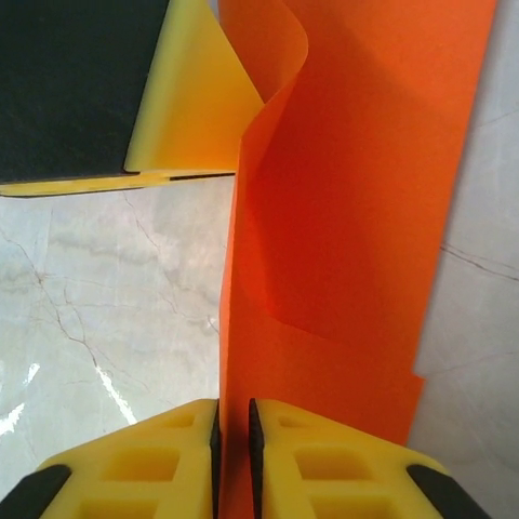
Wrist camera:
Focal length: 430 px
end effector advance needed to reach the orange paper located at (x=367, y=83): 1.6 inches
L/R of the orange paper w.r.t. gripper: Right
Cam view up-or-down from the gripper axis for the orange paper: Up
